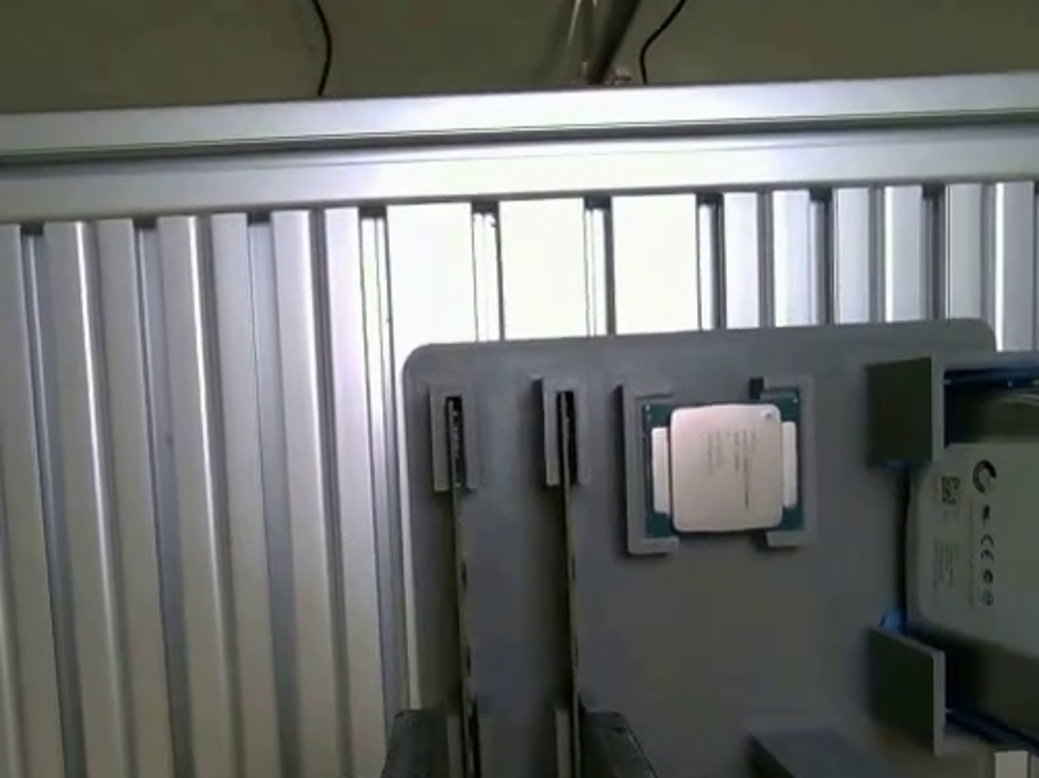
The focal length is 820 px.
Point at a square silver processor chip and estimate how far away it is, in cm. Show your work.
Location: (727, 450)
Opposite edges: (727, 404), (727, 530)
Size in pixels = 530 - 404 = 126 px
Real size: about 4.2 cm
Depth = focal length * real size / size in pixels = 820 * 4.2 / 126 = 27.3 cm
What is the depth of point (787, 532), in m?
0.275
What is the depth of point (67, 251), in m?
0.285
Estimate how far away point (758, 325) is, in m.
0.289
